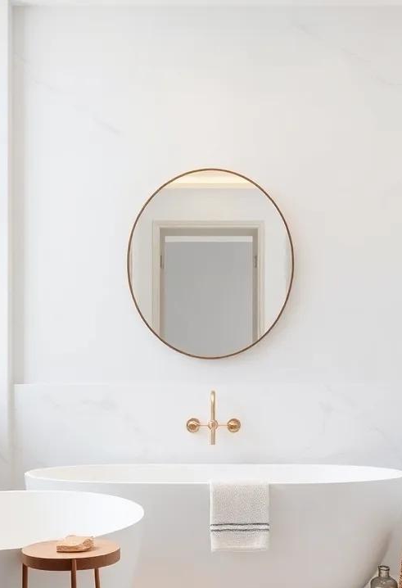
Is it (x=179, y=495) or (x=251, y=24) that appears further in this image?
(x=251, y=24)

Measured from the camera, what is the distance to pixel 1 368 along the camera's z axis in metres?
4.18

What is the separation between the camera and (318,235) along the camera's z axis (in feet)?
14.1

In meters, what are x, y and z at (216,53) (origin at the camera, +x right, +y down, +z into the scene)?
(0.08, -1.17, 4.37)

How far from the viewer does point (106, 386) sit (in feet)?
13.8

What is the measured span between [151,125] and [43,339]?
1.17m

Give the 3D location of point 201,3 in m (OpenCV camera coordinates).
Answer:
(0.00, -1.38, 4.31)

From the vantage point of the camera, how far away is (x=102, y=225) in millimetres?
4324

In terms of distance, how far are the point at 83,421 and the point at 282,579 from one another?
1.28m

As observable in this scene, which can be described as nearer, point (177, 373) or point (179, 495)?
point (179, 495)

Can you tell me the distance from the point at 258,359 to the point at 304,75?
140 cm

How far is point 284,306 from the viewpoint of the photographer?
13.9 feet

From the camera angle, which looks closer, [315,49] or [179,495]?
[179,495]

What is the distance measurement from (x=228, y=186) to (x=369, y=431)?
1364 mm

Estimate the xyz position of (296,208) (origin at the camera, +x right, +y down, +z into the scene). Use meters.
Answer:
(0.47, -0.41, 4.30)

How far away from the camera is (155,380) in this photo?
4.25 metres

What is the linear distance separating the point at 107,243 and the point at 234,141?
2.60ft

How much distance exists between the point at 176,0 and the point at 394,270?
5.44 feet

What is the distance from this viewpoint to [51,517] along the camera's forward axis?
3.28 m

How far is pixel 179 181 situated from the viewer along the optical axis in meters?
4.30

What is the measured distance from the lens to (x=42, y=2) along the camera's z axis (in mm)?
4372
